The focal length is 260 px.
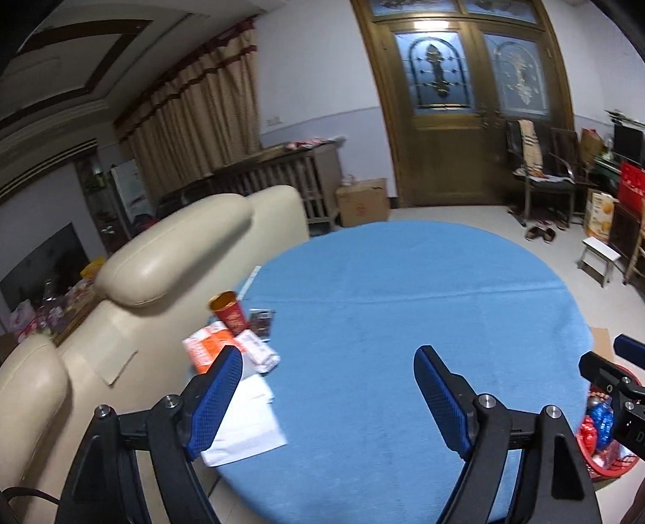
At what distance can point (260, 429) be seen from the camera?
0.28 metres

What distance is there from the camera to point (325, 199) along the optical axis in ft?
7.03

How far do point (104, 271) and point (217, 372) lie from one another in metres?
0.55

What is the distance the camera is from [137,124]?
2.65m

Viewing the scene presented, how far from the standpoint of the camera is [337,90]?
2.13m

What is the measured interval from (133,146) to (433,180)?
164.28 inches

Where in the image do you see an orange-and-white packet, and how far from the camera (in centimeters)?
(208,346), 39.8 centimeters

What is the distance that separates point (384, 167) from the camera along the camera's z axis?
2.45m

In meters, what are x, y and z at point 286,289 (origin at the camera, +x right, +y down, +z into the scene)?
(-0.088, 0.067, 0.631)

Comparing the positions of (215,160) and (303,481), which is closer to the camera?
(303,481)

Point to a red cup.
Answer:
(228,313)

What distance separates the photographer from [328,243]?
2.673 ft

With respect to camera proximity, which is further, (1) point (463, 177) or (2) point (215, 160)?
(2) point (215, 160)

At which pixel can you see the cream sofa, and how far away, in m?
(167, 248), 0.454 m

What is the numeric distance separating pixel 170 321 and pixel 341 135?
242.7cm

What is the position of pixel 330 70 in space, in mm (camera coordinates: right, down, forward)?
(68, -1899, 2030)

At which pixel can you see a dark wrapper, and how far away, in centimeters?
(261, 321), 53.7 centimeters

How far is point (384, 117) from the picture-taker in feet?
7.13

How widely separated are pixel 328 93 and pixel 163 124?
220.1 centimetres

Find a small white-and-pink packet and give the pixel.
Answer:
(257,349)

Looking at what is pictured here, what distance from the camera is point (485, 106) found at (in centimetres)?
180.9

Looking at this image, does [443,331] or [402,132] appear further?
[402,132]
